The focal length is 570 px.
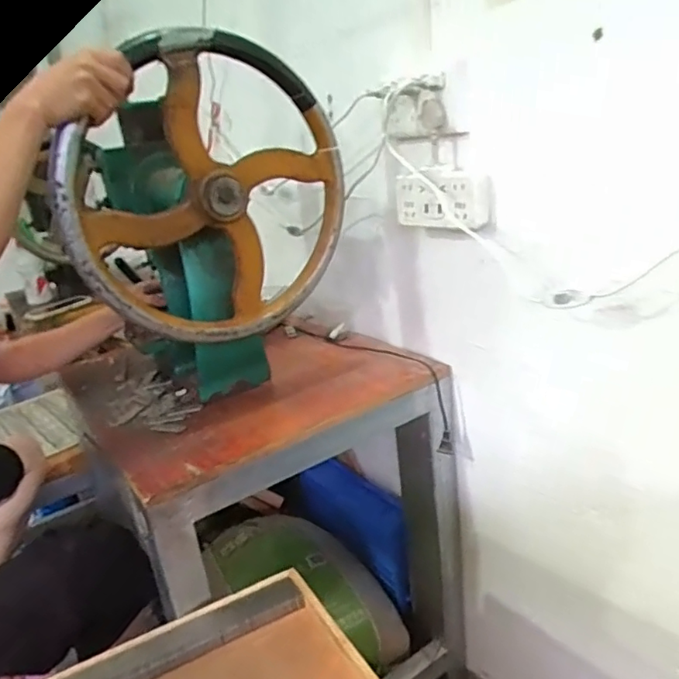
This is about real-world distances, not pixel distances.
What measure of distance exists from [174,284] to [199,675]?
53.9 centimetres

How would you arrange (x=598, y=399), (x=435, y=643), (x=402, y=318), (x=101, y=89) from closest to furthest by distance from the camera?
(x=101, y=89) < (x=598, y=399) < (x=402, y=318) < (x=435, y=643)

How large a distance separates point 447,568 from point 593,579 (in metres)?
0.301

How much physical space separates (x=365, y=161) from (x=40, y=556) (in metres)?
0.771

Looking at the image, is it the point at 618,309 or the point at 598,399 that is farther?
the point at 598,399

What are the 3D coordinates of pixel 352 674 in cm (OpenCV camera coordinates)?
(1.3, 35.1, 59.6)

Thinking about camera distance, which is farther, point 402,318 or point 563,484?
point 402,318

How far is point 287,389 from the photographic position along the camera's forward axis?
929mm

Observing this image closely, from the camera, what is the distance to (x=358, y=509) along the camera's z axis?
4.068 ft

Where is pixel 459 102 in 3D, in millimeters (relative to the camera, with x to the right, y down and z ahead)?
(159, -314, 756)

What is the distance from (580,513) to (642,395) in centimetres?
22.2

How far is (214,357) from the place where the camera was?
86.7 centimetres

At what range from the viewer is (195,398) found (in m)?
0.909

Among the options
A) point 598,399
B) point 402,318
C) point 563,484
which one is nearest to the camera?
point 598,399

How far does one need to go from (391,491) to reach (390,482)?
21mm

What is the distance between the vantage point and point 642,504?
0.732 meters

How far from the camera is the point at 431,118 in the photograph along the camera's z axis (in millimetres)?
753

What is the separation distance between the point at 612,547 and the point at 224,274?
0.662 m

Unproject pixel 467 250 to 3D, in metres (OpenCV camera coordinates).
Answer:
(0.185, -0.129, 0.825)

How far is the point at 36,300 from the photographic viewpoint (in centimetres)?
193.1

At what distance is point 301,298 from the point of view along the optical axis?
0.863 m

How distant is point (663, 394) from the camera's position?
66.4 cm

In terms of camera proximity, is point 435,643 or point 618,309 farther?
point 435,643
